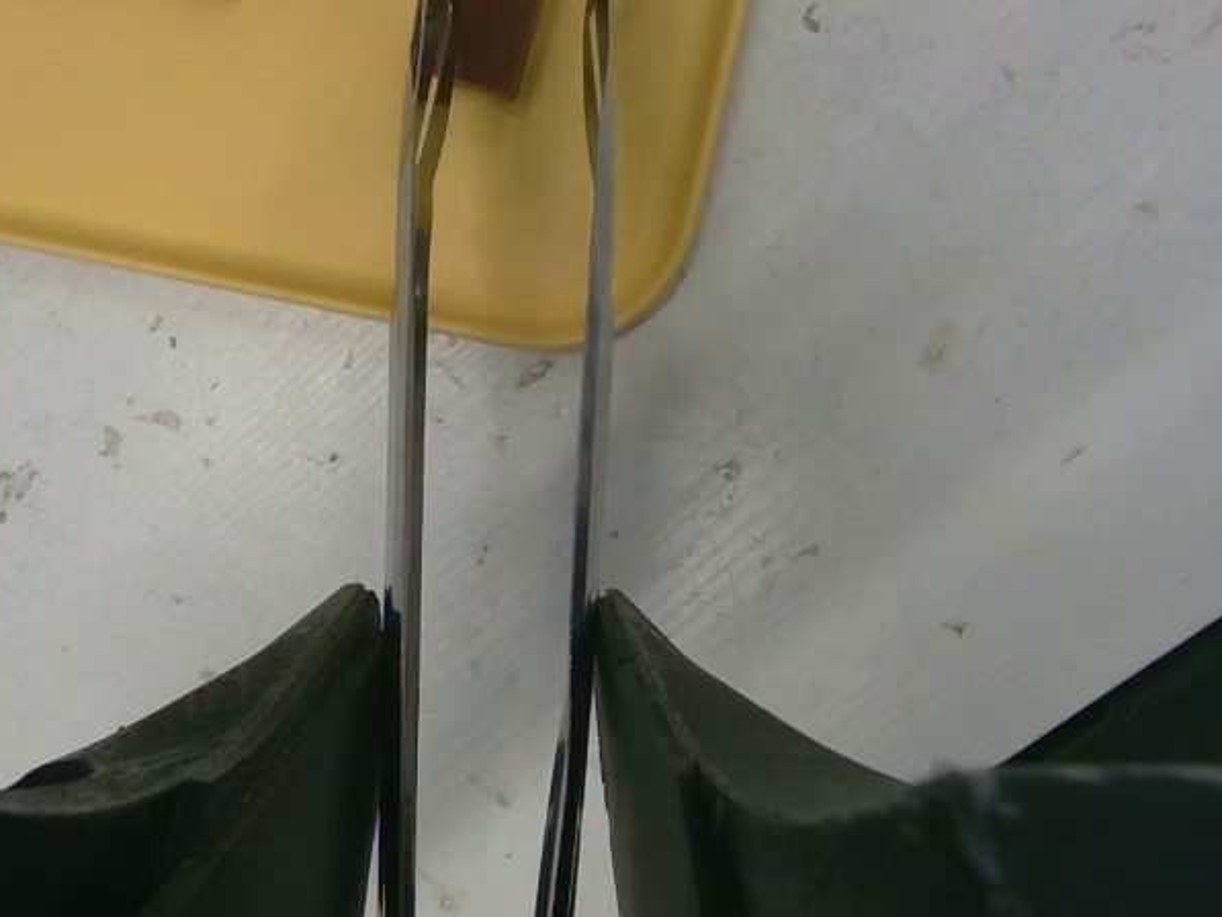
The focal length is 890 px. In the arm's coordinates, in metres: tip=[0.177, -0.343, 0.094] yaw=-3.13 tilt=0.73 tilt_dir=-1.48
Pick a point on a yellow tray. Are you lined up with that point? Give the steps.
Yellow tray: at (148, 134)
Where the gripper would land if it went straight down: (519, 520)
Gap right in the image: about -0.092 m
Gap up in the image: about 0.095 m
Image right, in the arm's axes = (cos(yaw), sin(yaw)) = (cos(-3.13), sin(-3.13)) = (-1.000, -0.012)
Image up, in the arm's axes = (-sin(yaw), cos(yaw)) = (0.012, -1.000)
Move = gap right * image right + gap up * image up = -0.092 * (-1.000, -0.012) + 0.095 * (0.012, -1.000) = (0.093, -0.094) m
Goal = tip + move = (0.177, -0.343) + (0.093, -0.094) = (0.270, -0.437) m
Length of the move = sqrt(0.093^2 + (-0.094)^2) = 0.132 m
Lined up (within 0.02 m)? 0.132 >= 0.02, so no
